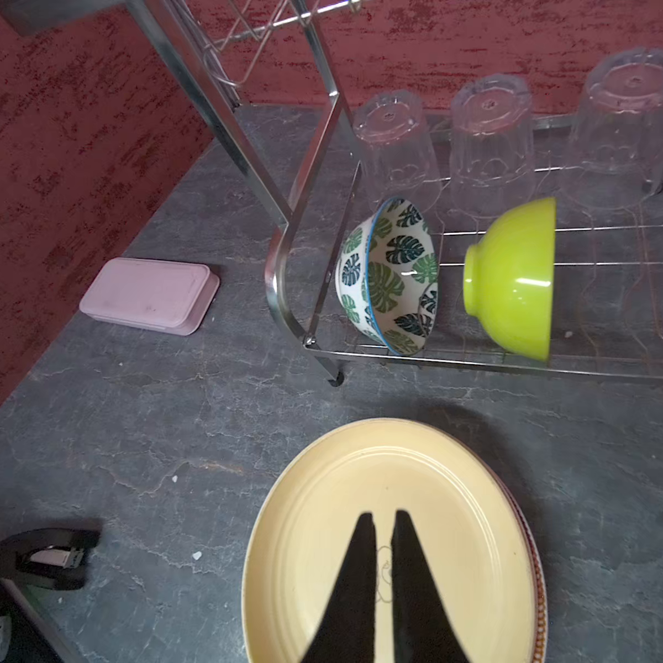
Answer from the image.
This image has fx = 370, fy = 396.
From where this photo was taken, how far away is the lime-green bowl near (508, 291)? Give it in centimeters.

roughly 25.2 cm

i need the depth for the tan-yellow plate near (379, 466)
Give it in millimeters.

roughly 304 mm

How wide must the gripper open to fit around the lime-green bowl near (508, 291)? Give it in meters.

roughly 0.062 m

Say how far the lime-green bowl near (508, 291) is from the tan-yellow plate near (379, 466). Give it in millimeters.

roughly 164 mm

